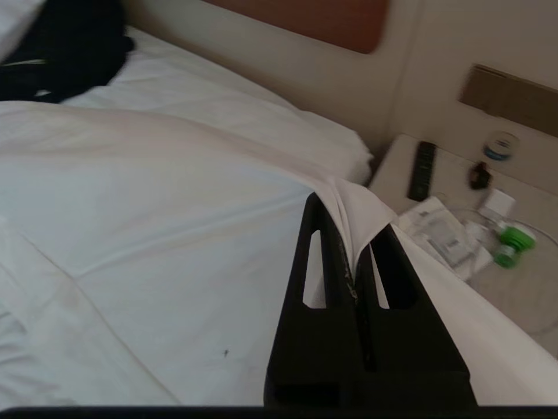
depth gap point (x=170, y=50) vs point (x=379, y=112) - 13.9 centimeters
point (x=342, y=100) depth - 95.6 centimeters
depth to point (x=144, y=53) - 103.5 centimeters
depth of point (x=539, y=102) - 66.9 centimeters
